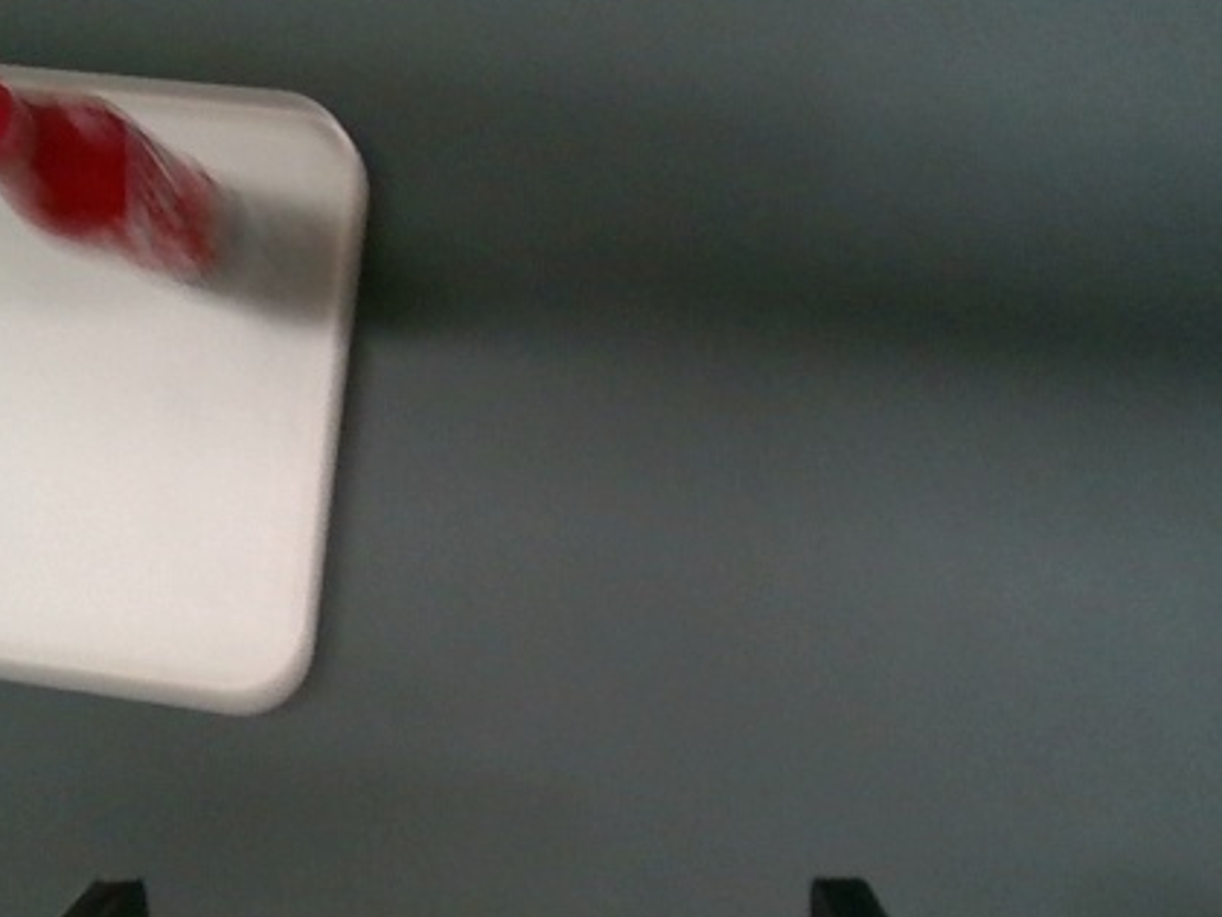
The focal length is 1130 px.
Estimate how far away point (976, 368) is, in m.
0.496
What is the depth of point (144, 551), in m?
0.516
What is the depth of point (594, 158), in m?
0.504
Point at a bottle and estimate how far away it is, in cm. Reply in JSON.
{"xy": [62, 152], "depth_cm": 37.1}
